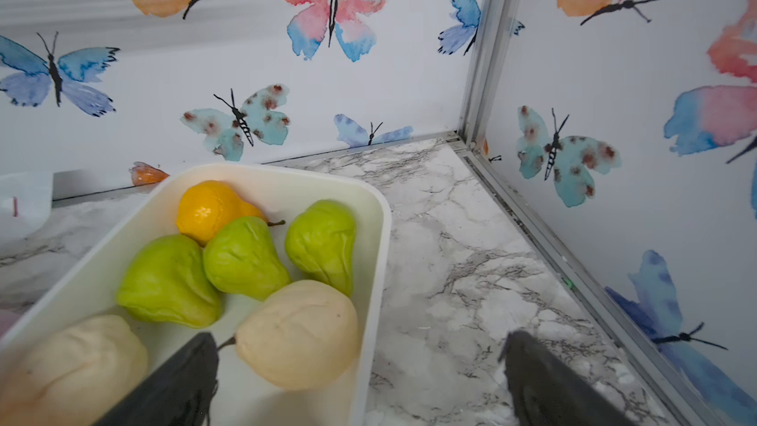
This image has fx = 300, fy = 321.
From the camera's view, is my hand to the right of the green pear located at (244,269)? Reply YES or NO.
YES

If the fingertips moved straight toward the cream plastic tray located at (271,419) and could travel 40 centimetres, would they reach it? Reply YES or NO.
YES

If the gripper moves 8 centimetres straight forward, do its fingertips overshoot the position level with the green pear? Reply YES or NO.
NO

To get the green pear onto the cream plastic tray located at (271,419), is the required image direction down or up?
down

